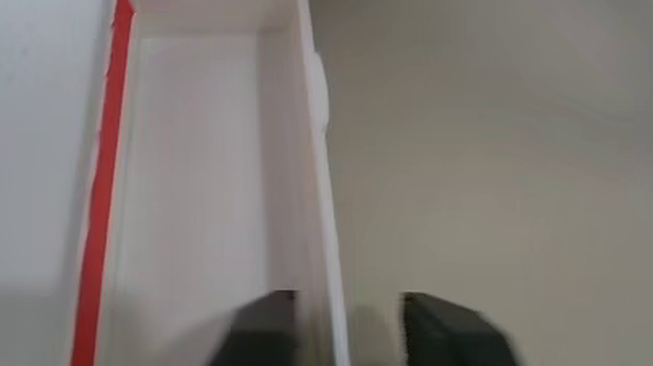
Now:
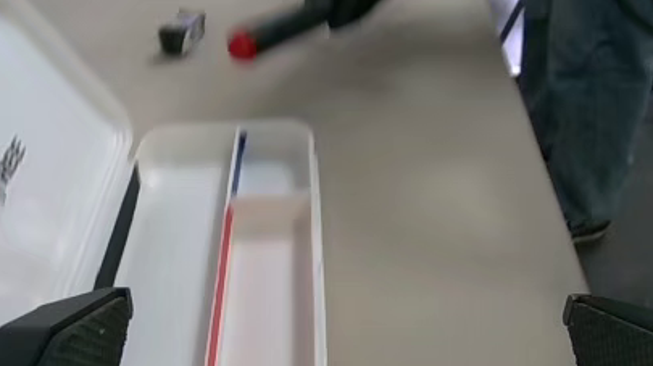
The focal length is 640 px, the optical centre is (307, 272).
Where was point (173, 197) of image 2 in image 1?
out of view
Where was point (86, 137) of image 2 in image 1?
out of view
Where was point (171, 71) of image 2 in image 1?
out of view
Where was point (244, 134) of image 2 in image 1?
out of view
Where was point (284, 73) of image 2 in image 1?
out of view
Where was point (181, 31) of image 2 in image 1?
out of view
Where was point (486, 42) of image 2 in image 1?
out of view
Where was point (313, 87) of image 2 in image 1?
out of view
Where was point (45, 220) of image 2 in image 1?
out of view
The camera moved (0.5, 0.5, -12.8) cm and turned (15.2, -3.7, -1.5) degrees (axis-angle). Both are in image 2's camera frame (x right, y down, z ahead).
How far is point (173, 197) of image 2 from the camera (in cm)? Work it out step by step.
Same point in image 1: out of view, so can't triangulate
Estimated depth: about 29.5 cm
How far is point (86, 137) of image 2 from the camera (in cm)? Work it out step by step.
Same point in image 1: out of view, so can't triangulate
Estimated depth: about 28.5 cm
